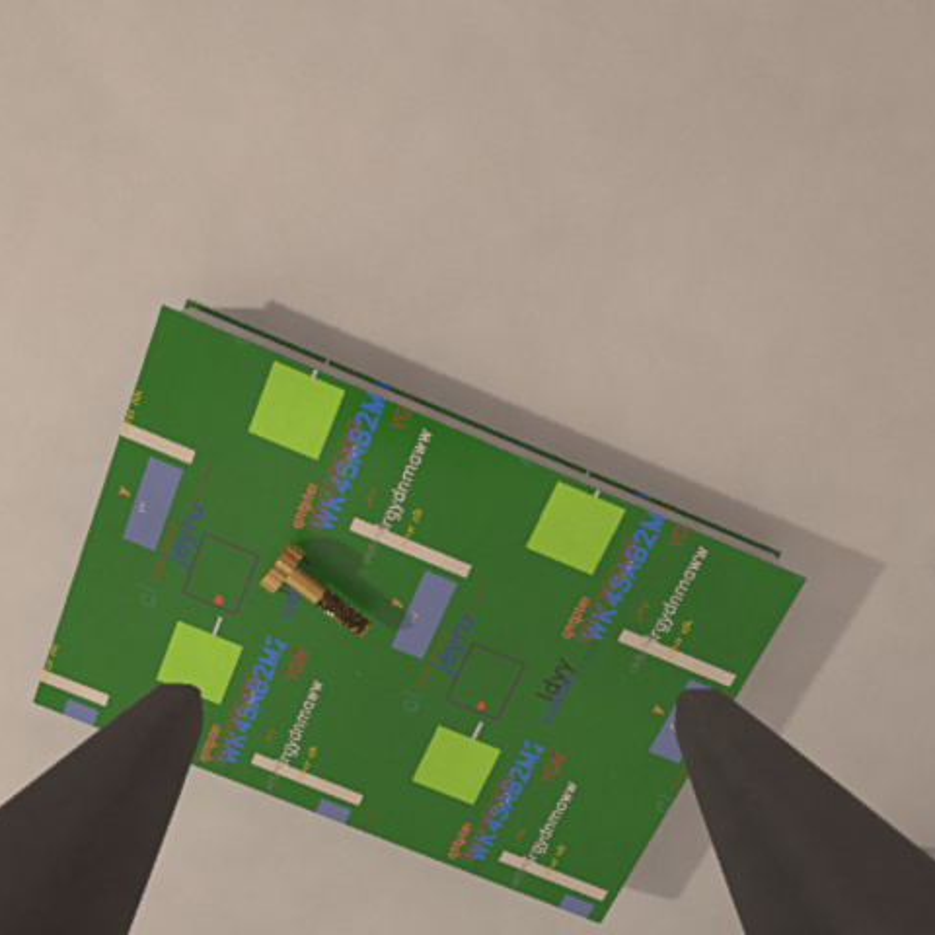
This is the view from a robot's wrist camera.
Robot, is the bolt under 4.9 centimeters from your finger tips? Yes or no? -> no
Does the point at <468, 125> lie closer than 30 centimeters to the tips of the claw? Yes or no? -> yes
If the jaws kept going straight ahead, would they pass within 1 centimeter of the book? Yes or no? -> no
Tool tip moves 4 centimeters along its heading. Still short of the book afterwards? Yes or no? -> yes
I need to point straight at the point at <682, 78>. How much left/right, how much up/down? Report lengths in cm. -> 6.1 centimeters right and 10.5 centimeters up
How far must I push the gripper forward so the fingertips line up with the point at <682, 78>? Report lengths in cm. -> 11.9 centimeters
